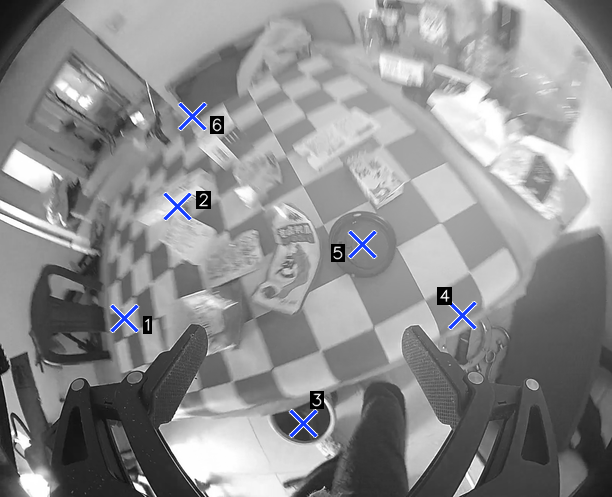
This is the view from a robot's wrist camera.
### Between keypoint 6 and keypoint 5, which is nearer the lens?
It looks like keypoint 5 is nearer.

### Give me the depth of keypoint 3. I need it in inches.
It's 31.7 inches away.

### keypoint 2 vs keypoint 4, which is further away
My answer is keypoint 2.

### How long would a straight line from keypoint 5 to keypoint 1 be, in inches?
Roughly 21.7 inches in a straight line.

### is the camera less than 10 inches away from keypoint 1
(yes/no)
No

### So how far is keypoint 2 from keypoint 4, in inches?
~21.2 inches

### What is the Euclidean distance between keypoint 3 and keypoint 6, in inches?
approx 63.1 inches

